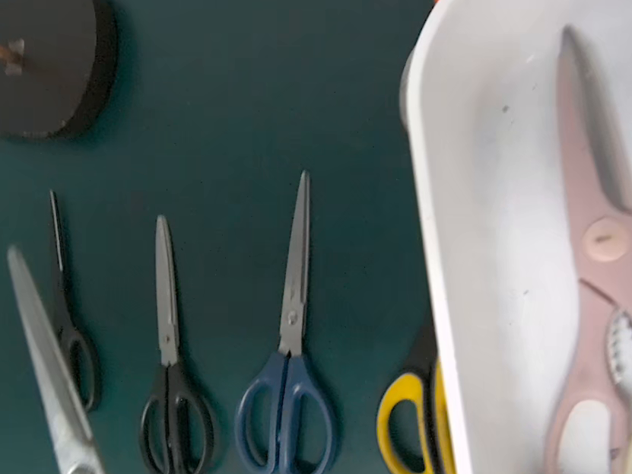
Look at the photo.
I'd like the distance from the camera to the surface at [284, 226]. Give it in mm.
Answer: 314 mm
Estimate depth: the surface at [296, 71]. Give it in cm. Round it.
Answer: 33 cm
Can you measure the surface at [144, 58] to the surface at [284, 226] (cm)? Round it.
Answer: 18 cm
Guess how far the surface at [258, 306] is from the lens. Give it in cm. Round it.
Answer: 31 cm
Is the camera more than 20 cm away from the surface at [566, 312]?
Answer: Yes
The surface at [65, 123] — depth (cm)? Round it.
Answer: 40 cm
